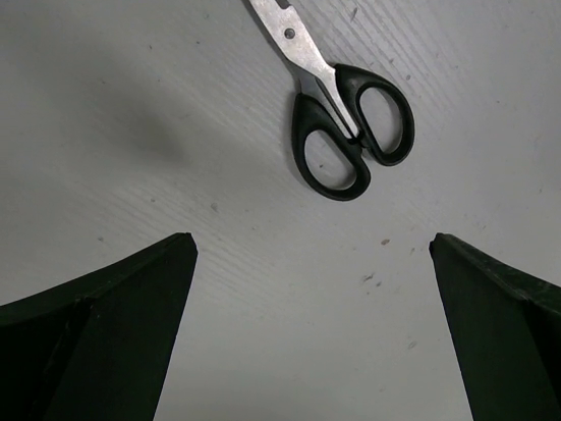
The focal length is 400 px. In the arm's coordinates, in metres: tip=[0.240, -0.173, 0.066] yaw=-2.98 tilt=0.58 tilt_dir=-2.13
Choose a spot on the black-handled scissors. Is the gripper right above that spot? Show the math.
Black-handled scissors: pixel (327, 106)
Going straight down, the gripper lands at: (271, 182)
Error right in the picture ≈ 0.027 m
Error up in the picture ≈ 0.036 m
Picture right, in the arm's axes = (cos(yaw), sin(yaw)) = (cos(-2.98), sin(-2.98)) = (-0.987, -0.161)
Picture up, in the arm's axes = (-sin(yaw), cos(yaw)) = (0.161, -0.987)
Move = error right × picture right + error up × picture up = 0.027 × (-0.987, -0.161) + 0.036 × (0.161, -0.987) = (-0.021, -0.040) m
Goal = tip + move = (0.240, -0.173) + (-0.021, -0.040) = (0.219, -0.213) m
Distance to move = √((-0.021)² + (-0.040)²) = 0.045 m
Lined up (within 0.02 m)? 0.045 ≥ 0.02, so no
